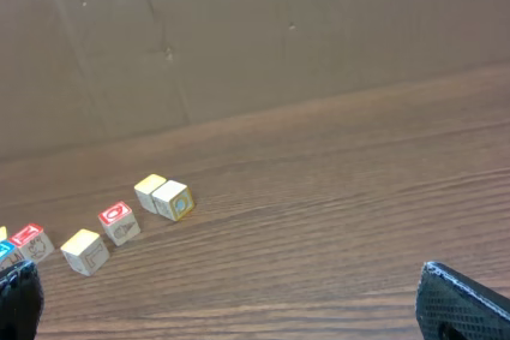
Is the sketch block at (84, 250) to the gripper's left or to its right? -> Left, judging by the image.
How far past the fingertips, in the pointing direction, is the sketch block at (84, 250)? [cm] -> It's 22.8 centimeters.
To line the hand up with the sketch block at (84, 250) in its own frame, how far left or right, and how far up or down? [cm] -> Go 14.1 centimeters to the left and 18.5 centimeters down.
